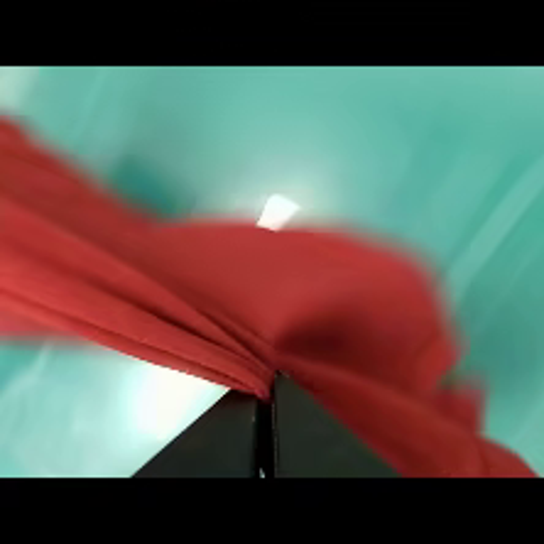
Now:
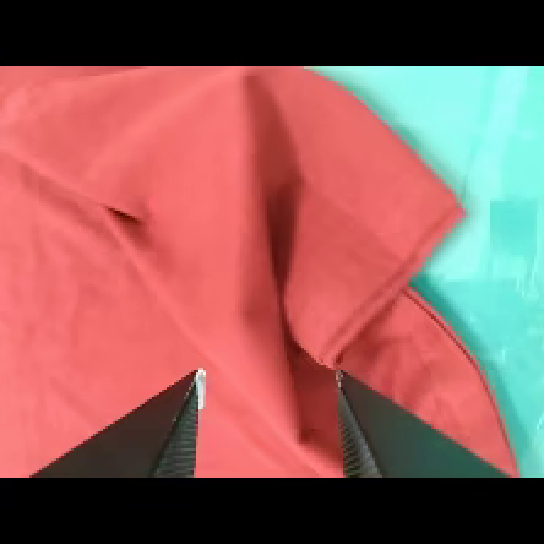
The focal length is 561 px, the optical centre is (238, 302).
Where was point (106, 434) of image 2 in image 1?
on the gripper
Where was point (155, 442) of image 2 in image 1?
on the gripper
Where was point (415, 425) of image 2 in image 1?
on the gripper
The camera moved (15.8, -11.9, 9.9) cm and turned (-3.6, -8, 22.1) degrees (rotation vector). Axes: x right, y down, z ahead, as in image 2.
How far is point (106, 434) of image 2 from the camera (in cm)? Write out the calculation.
Same point in image 1: it moves with the camera, so can't triangulate
Depth ≈ 12.0 cm
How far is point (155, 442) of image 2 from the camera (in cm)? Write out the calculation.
Same point in image 1: it moves with the camera, so can't triangulate
Depth ≈ 11.7 cm
